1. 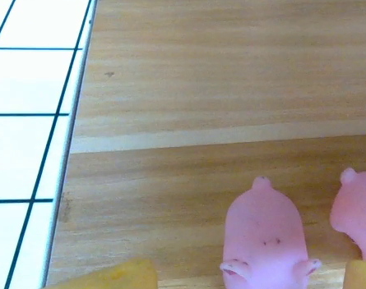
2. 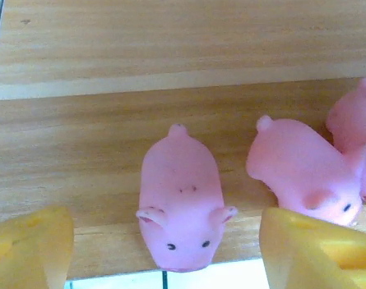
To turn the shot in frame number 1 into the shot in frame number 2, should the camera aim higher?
no
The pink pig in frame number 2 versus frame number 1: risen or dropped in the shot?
risen
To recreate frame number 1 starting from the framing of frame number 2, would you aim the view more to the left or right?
left
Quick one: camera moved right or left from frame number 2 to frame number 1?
left
